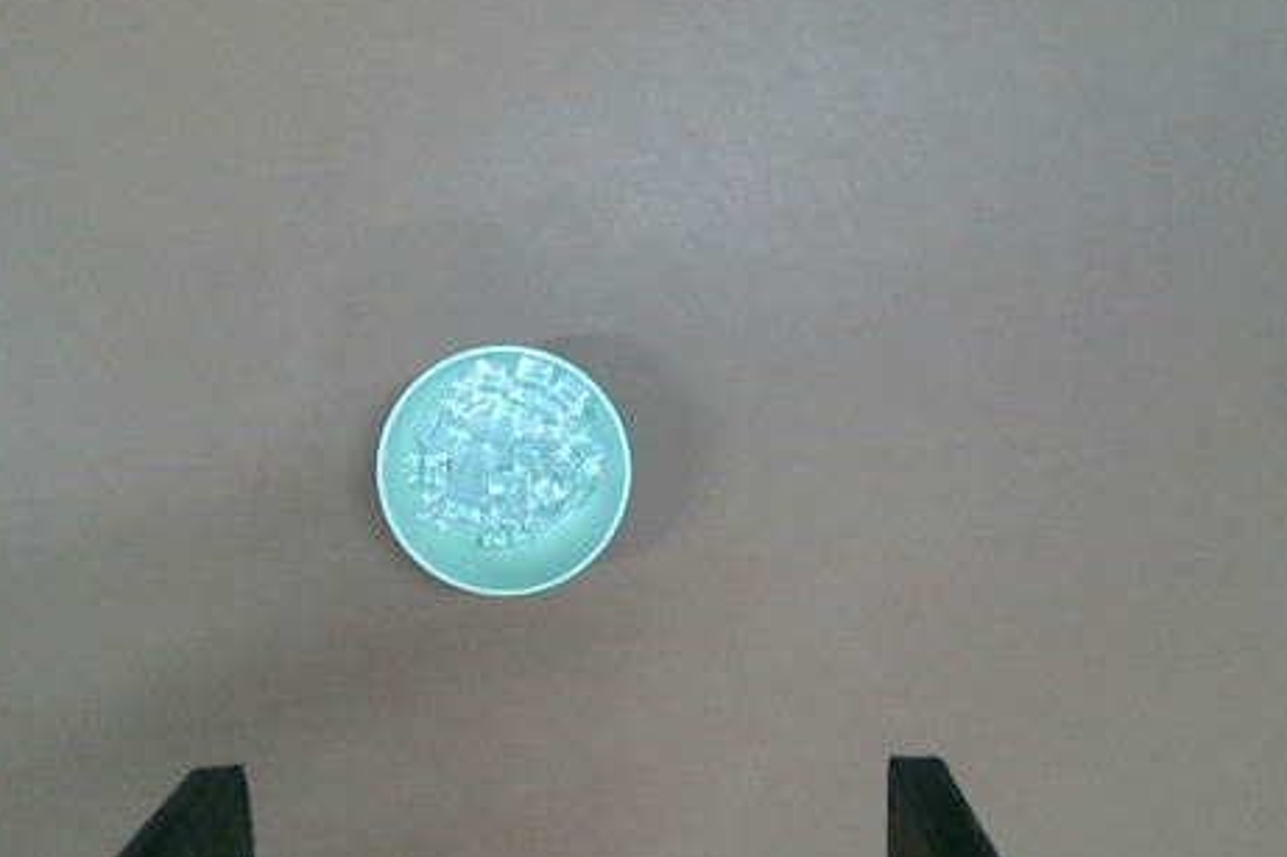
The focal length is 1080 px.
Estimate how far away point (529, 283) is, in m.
0.621
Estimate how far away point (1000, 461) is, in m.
0.645
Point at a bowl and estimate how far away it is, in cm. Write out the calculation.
Location: (403, 526)
Edge pixels: (375, 471), (632, 471)
Apparent size = 632 − 375 = 257 px
Physical size ≈ 13.8 cm
Depth = focal length × physical size / apparent size = 1080 × 13.8 / 257 = 58.0 cm
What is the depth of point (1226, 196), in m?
0.640
